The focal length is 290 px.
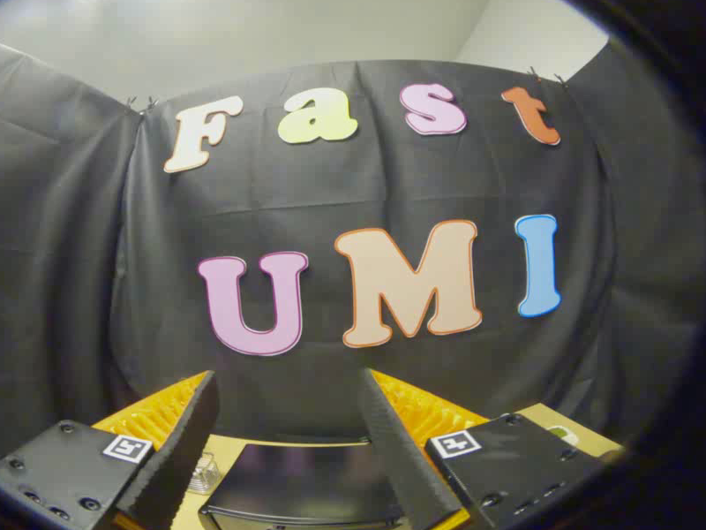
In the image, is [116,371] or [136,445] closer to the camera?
[136,445]

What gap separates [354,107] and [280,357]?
764 mm

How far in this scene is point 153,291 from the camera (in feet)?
2.138

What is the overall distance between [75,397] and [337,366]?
808 mm

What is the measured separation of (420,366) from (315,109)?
0.798 m

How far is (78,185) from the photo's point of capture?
1.793 ft

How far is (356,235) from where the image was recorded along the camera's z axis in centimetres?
64.5

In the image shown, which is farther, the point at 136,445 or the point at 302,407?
the point at 302,407

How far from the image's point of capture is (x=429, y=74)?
2.243 ft

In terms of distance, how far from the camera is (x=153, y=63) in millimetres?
680

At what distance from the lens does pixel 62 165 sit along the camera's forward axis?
479mm

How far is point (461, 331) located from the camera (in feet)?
2.081

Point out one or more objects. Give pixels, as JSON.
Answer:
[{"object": "black cloth wall", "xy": [12, 286]}]

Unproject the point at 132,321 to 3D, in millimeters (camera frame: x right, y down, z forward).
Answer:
(-625, 198, 643)

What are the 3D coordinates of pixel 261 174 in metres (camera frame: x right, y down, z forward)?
(-0.221, -0.262, 0.664)

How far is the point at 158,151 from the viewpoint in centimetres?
69.4

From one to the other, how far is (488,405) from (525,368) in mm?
148
